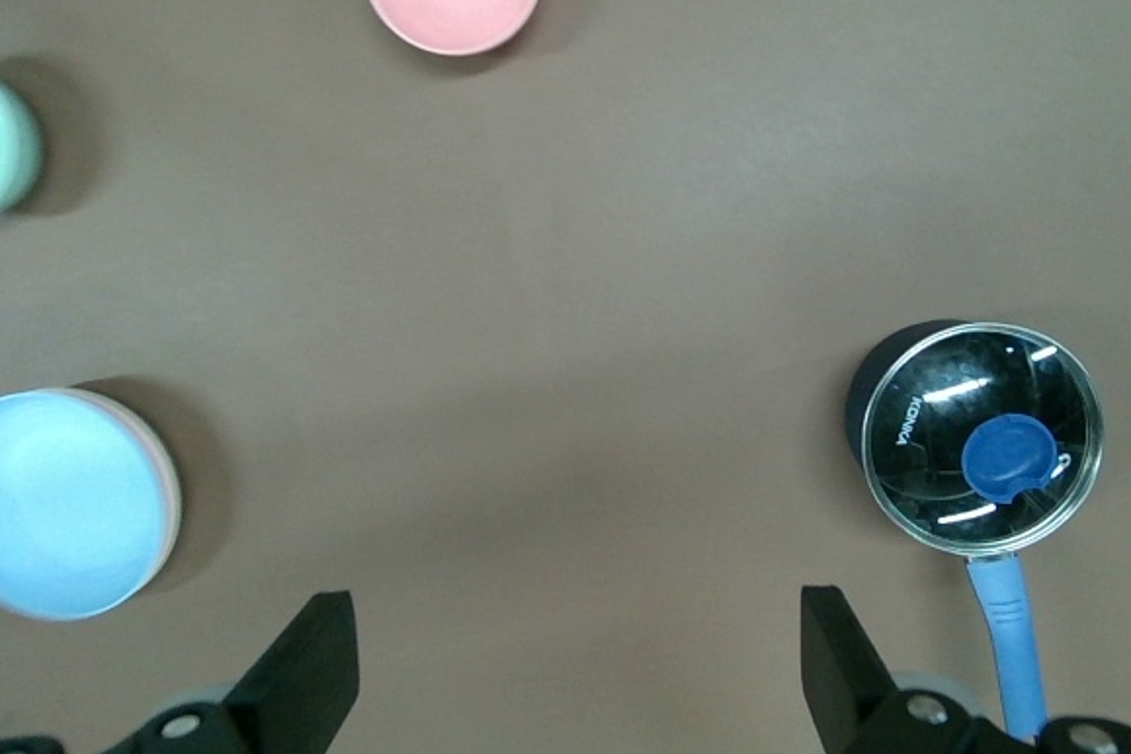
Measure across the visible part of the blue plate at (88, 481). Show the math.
Physical size ≈ 19.2 cm
Opposite edges: (89, 393), (89, 614)
Size in pixels = 614 - 393 = 221 px
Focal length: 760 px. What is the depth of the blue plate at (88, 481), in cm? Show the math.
Depth = focal length · physical size / size in pixels = 760 · 19.2 / 221 = 66.0 cm
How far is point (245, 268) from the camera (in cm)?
64.0
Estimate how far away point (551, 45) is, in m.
0.61
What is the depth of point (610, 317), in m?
0.62
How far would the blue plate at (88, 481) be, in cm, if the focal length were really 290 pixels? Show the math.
Depth = focal length · physical size / size in pixels = 290 · 19.2 / 221 = 25.2 cm
